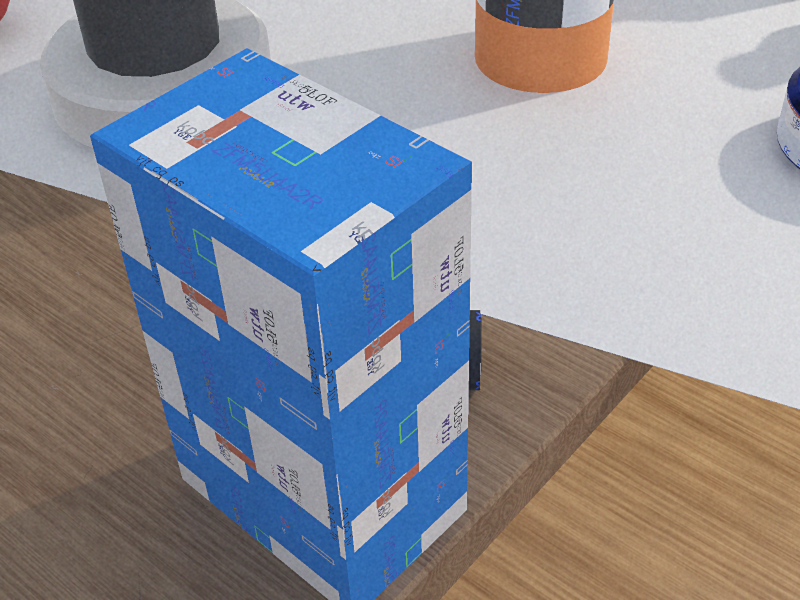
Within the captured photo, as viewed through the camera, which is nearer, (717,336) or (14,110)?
(717,336)

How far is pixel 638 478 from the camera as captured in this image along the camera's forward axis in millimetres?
1287

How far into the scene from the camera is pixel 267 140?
32.1cm

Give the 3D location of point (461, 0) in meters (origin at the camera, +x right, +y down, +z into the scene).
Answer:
(0.038, -0.185, 0.699)

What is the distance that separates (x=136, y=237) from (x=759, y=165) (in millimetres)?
350

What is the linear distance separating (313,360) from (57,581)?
16.7 centimetres

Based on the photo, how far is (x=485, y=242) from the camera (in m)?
0.535

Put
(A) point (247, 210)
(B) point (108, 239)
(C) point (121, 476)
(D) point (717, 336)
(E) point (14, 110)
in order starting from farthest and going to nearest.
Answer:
(E) point (14, 110) > (B) point (108, 239) > (D) point (717, 336) > (C) point (121, 476) > (A) point (247, 210)

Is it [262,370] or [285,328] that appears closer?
[285,328]

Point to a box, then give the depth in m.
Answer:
[302, 313], 0.295 m

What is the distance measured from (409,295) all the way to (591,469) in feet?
3.350

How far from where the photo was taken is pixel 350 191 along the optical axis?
303mm

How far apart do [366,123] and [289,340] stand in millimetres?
67

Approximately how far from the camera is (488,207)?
554mm

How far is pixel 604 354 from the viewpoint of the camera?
0.481m

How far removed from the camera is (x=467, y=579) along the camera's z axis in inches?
47.22

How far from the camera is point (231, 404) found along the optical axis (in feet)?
1.191

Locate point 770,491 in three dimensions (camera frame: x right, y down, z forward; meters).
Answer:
(0.415, 0.215, 1.268)
